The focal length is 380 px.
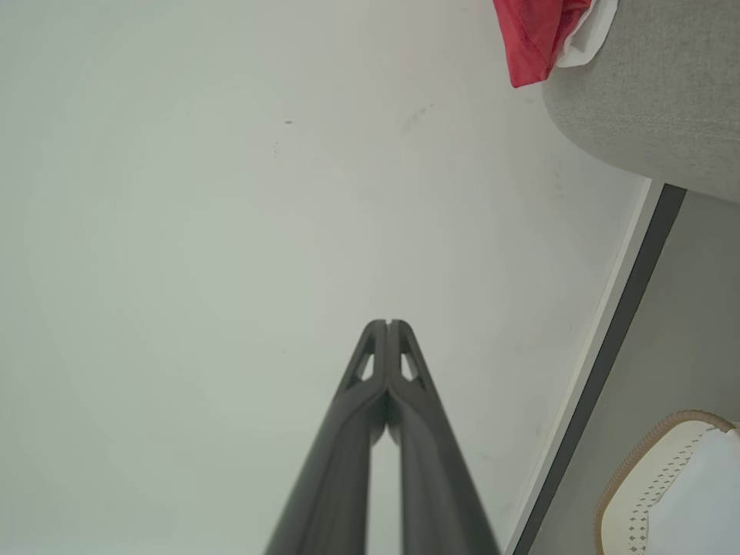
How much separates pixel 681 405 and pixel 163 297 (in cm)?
82.4

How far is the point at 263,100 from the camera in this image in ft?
1.660

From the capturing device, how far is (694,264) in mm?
525

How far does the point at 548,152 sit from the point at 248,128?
0.416 m

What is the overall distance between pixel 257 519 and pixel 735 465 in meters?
0.881

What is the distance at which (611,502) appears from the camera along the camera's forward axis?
45.1cm

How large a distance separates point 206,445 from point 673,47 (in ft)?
2.820

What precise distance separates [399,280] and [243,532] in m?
0.721

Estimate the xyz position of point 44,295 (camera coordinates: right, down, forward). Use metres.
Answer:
(-0.517, 0.029, 0.601)

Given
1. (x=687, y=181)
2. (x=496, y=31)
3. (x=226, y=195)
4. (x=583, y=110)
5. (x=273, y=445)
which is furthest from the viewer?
(x=273, y=445)

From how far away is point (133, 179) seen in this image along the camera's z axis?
0.541m

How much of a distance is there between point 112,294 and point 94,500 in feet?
1.728

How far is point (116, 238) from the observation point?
571mm

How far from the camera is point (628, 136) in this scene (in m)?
0.263

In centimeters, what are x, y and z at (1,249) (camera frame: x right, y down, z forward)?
(-55.6, -4.3, 57.1)

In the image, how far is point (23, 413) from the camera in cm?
68.8

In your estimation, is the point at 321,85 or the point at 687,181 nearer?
the point at 687,181

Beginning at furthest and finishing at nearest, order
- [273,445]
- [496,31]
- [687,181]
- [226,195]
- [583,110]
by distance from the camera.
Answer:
[273,445] > [226,195] > [496,31] > [583,110] > [687,181]

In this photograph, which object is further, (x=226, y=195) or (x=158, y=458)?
(x=158, y=458)

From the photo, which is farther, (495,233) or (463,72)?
(495,233)

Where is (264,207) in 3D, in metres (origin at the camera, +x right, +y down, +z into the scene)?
(-0.153, -0.100, 0.558)

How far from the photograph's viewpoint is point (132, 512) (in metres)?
0.797

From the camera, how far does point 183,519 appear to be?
0.809 meters
